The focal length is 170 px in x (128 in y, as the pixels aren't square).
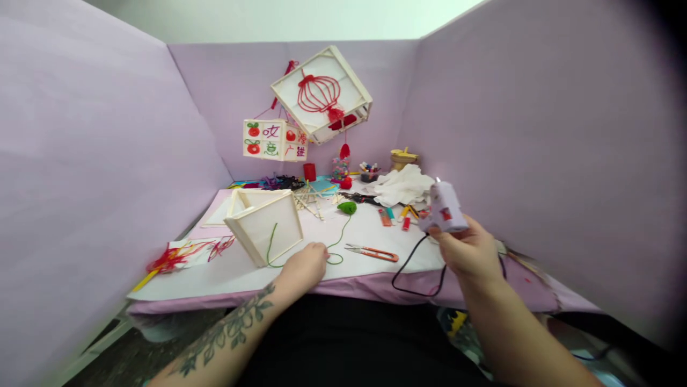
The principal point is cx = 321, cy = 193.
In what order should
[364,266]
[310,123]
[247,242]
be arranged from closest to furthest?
[247,242], [364,266], [310,123]

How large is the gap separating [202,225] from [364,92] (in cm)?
65.8

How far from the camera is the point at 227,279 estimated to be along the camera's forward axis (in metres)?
0.369

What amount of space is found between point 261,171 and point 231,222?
1.969ft

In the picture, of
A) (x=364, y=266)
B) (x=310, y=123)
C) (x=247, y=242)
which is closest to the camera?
(x=247, y=242)

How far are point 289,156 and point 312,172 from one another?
0.227 metres

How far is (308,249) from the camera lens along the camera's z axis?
1.061 ft

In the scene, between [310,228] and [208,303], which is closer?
[208,303]

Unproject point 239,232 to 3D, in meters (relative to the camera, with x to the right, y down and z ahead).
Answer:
(-0.141, 0.088, 0.289)

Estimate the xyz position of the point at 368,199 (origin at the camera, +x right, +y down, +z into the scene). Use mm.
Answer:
(164, 26, 587)

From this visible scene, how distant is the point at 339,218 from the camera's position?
51.7 centimetres

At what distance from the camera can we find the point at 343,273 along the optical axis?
0.347m

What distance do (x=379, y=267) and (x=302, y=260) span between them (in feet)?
0.559

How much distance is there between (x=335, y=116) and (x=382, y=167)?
0.411 m

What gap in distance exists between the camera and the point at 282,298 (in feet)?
0.802

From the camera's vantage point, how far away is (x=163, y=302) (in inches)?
12.40

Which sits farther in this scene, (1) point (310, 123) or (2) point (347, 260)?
(1) point (310, 123)

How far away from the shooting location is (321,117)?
0.450 metres

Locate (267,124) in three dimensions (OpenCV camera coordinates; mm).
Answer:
(-162, -277, 508)

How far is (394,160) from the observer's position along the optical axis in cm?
63.5

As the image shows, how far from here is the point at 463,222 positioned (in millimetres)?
209

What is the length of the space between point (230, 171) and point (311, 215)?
1.781 feet

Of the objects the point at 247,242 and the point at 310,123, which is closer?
the point at 247,242
